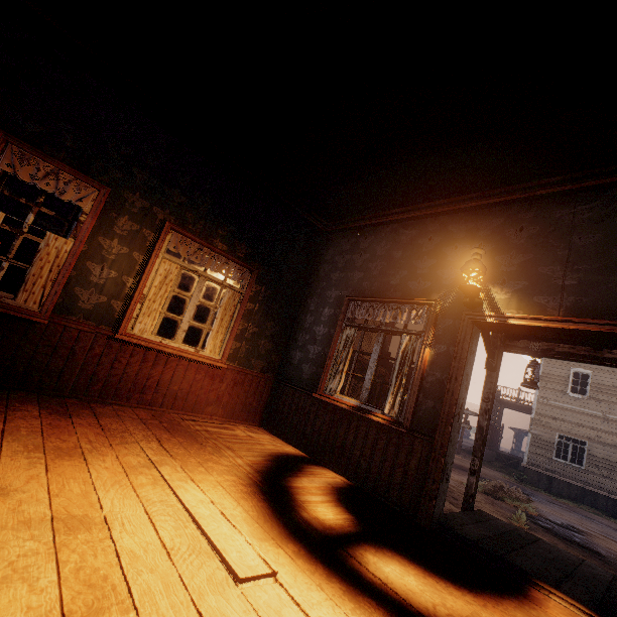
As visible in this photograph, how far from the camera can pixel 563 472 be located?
59.7 feet

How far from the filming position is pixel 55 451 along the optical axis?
242 centimetres

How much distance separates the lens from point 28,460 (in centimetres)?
218

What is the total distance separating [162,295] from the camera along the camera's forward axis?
14.4ft

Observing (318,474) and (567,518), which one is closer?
(318,474)

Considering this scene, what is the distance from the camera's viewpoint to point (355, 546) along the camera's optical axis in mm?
2409

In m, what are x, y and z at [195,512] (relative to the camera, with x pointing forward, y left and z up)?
(2.14, 0.75, -1.34)

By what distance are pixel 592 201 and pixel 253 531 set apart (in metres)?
4.34

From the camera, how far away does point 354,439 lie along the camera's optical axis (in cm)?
420

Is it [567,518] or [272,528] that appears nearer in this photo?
[272,528]

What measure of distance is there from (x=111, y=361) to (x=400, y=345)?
368 cm

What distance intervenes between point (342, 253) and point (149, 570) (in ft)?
16.3

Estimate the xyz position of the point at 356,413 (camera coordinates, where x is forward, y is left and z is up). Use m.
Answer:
(4.32, -0.64, -1.41)

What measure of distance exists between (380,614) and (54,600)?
1547 millimetres

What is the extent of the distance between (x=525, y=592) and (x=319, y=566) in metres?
1.86

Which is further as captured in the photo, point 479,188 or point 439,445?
point 479,188

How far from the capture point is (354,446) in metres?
4.17

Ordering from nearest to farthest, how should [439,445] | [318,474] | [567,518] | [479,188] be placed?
1. [439,445]
2. [318,474]
3. [479,188]
4. [567,518]

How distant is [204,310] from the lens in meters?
65.2

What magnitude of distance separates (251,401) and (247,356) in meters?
0.77

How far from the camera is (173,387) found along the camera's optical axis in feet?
15.0

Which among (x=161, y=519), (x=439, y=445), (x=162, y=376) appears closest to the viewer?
(x=161, y=519)

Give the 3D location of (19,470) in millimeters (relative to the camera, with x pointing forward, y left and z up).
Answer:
(2030, 1796, -1006)
